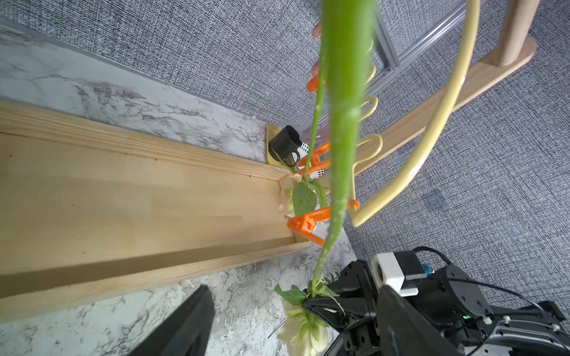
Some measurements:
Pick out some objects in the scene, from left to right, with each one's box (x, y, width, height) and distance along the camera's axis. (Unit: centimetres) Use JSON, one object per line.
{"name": "wooden tray", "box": [0, 101, 312, 221], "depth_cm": 28.7}
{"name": "black mug", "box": [268, 125, 34, 43], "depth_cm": 65.7}

